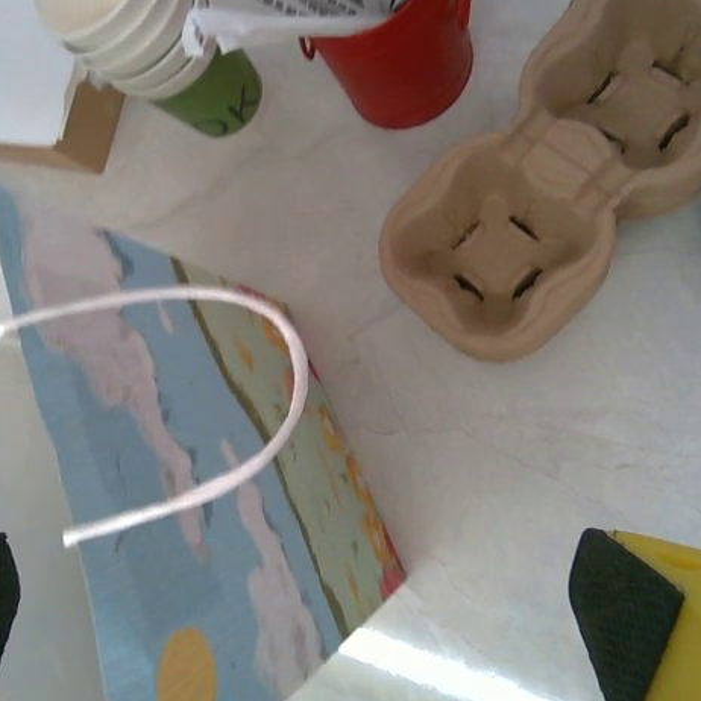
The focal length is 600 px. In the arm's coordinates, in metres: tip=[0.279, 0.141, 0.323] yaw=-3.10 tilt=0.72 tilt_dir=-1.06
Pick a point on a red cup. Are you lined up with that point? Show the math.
Red cup: at (402, 72)
Going straight down, the gripper lands at: (476, 471)
Error right in the image ~ -0.020 m
Error up in the image ~ 0.241 m
Image right, in the arm's axes = (cos(yaw), sin(yaw)) = (cos(-3.10), sin(-3.10)) = (-0.999, -0.042)
Image up, in the arm's axes = (-sin(yaw), cos(yaw)) = (0.042, -0.999)
Move = error right * image right + error up * image up = -0.020 * (-0.999, -0.042) + 0.241 * (0.042, -0.999) = (0.030, -0.240) m
New position = tip + move = (0.279, 0.141) + (0.030, -0.240) = (0.309, -0.099) m
Distance to move = sqrt(0.030**2 + (-0.240)**2) = 0.242 m
Lined up (within 0.02 m)? 0.242 >= 0.02, so no
